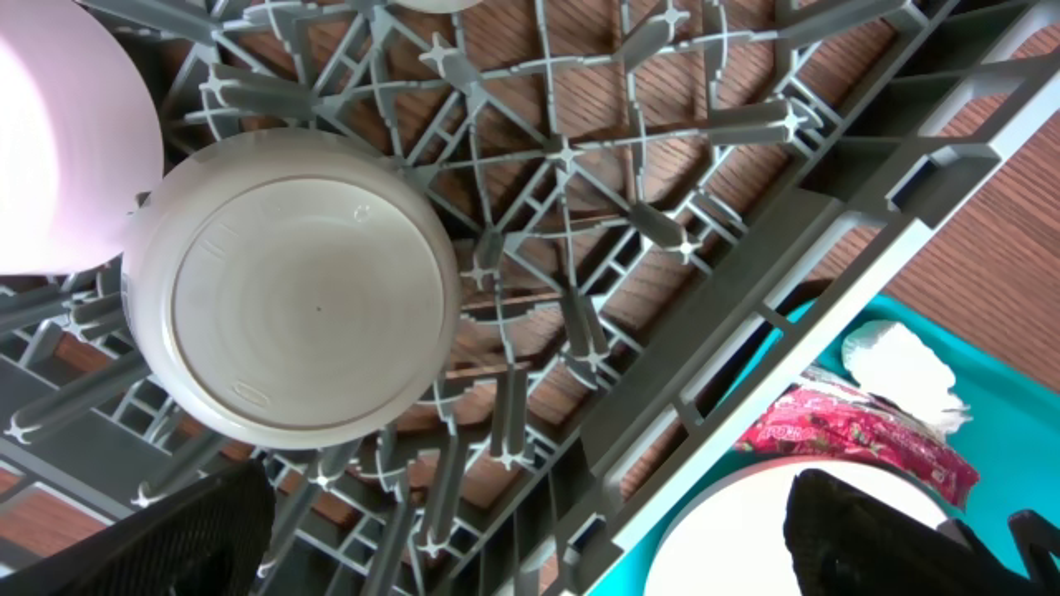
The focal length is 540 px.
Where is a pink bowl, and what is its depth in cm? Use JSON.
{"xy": [60, 149], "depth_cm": 19.0}
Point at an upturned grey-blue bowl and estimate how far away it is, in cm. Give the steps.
Pixel: (298, 307)
Endpoints: (123, 288), (457, 288)
Size in the image = 457 - 123 = 334 px
Physical size ≈ 10.4 cm
Depth = focal length * physical size / size in the image = 540 * 10.4 / 334 = 16.8 cm
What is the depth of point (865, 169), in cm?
22.5
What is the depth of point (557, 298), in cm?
27.6
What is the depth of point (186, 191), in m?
0.163
